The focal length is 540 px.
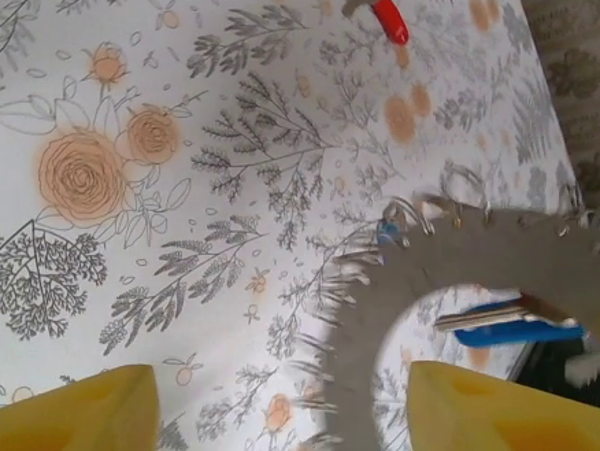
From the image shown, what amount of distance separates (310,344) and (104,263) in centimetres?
13.7

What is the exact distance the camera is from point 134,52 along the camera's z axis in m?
0.25

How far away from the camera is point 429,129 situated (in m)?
0.45

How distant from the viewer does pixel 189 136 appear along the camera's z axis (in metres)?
0.27

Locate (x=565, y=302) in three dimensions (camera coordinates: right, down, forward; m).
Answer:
(0.084, 0.024, 0.175)

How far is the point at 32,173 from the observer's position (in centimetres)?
21.2

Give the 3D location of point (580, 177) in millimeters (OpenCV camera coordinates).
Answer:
(384, -67, 745)

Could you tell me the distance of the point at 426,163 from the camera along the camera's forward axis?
437 millimetres

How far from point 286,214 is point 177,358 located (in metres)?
0.11

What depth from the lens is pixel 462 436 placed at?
0.233 ft

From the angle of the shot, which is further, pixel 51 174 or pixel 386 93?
pixel 386 93

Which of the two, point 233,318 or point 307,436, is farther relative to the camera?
point 307,436

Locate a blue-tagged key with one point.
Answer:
(508, 333)

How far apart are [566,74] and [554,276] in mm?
619

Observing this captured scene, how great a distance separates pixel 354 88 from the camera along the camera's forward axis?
376mm

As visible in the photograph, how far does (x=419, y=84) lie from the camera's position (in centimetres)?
44.2

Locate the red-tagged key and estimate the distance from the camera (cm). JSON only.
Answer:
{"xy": [385, 10], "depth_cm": 40.6}
